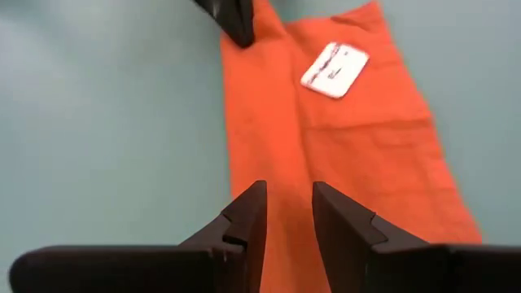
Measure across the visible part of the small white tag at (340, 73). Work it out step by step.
Physical size: about 4.0 cm
Endpoints: (317, 57), (353, 82)
Apparent size = sqrt((353 - 317)^2 + (82 - 57)^2) = 44 px
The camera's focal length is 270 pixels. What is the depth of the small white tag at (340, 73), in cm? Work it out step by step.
Depth = focal length * physical size / apparent size = 270 * 4.0 / 44 = 24.5 cm
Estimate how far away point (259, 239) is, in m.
0.080
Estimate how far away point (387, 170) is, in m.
0.192
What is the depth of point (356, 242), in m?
0.064
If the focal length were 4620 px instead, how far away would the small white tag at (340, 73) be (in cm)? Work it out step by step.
Depth = focal length * physical size / apparent size = 4620 * 4.0 / 44 = 420.0 cm
